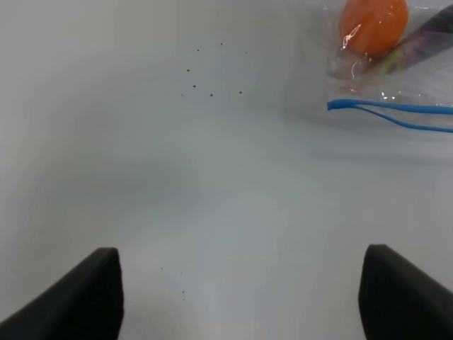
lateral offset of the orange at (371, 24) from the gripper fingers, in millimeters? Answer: 121 millimeters right
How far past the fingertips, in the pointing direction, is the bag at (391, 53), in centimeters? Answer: 30.9 centimeters
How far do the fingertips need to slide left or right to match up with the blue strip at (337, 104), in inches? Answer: 3.7 inches right
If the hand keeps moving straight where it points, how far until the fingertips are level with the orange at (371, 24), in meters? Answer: 0.295 meters
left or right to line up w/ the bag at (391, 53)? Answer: Right
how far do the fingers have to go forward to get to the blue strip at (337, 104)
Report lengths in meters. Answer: 0.278 meters
